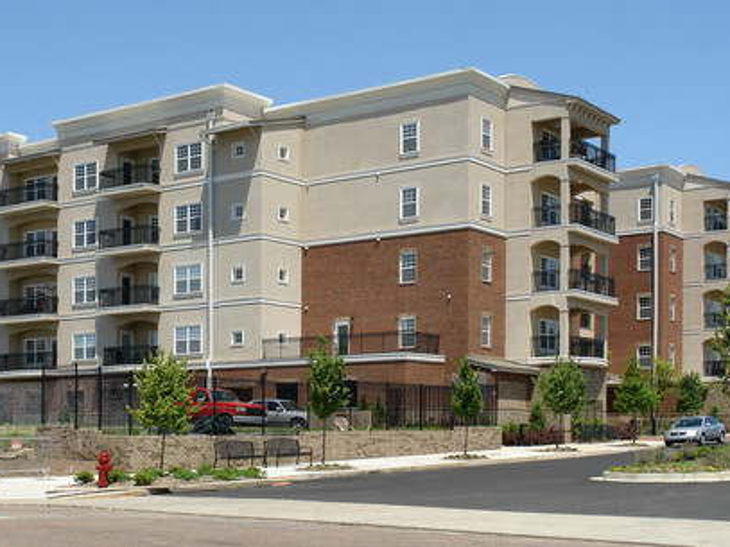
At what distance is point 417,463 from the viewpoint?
3855cm

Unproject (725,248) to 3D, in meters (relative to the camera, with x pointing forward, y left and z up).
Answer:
(79.77, -24.35, 1.70)

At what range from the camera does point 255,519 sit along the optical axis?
2091 cm

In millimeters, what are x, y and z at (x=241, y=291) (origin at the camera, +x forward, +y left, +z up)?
(57941, 6214, -900)

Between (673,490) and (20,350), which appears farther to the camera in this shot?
(20,350)

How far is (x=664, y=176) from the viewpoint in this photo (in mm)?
75935

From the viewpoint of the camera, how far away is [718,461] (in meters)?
30.2

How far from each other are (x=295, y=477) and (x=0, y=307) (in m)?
40.1

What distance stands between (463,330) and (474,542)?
37.5 meters

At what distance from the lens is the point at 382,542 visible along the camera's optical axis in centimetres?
1712

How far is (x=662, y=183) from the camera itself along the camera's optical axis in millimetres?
75802

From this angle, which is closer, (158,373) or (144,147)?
(158,373)

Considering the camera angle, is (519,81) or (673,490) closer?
(673,490)

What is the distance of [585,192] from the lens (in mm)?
65868

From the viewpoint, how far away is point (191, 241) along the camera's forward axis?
59.8 metres

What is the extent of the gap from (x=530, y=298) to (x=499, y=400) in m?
5.87

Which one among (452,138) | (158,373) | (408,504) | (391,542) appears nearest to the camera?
(391,542)

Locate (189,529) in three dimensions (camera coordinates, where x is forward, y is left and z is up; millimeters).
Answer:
(18486, 2822, -4120)

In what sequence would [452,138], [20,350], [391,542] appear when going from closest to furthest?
[391,542] → [452,138] → [20,350]

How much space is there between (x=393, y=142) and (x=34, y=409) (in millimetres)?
21873

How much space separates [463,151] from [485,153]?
1.90 metres

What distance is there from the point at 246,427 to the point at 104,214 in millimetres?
21132

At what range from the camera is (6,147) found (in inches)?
2659
